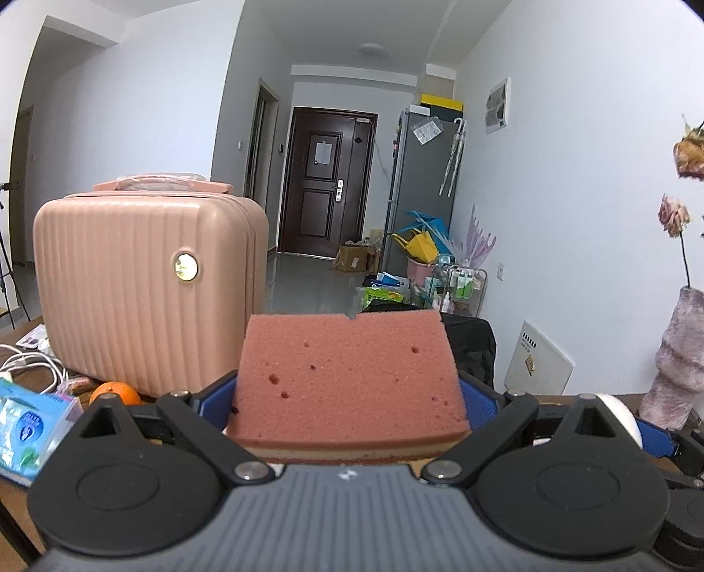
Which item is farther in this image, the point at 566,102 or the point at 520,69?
the point at 520,69

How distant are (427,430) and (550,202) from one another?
4.738 ft

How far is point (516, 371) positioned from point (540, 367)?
188mm

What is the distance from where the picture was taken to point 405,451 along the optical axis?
11.3 centimetres

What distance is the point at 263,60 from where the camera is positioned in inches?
104.71

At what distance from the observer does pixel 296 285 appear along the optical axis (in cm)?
342.8

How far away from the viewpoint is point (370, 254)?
4.13 m

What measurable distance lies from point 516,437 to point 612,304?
1044 mm

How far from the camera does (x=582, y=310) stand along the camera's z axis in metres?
0.94

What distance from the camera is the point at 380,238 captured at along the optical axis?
434.9 centimetres

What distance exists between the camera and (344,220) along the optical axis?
4561mm

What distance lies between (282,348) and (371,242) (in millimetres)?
4384

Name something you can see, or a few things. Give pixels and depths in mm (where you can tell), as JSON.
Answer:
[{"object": "pink suitcase", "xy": [145, 286], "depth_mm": 281}, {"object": "pink layered sponge", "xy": [348, 374], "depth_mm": 134}, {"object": "orange", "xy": [117, 389]}]

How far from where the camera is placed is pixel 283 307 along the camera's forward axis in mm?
2827

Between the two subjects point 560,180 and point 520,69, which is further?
point 520,69

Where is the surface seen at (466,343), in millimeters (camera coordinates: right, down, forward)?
(400, 168, 1076)

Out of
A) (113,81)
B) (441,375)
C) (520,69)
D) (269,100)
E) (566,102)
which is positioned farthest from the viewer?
(269,100)

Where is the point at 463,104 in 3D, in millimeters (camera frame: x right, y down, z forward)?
(1052, -1765, 2558)
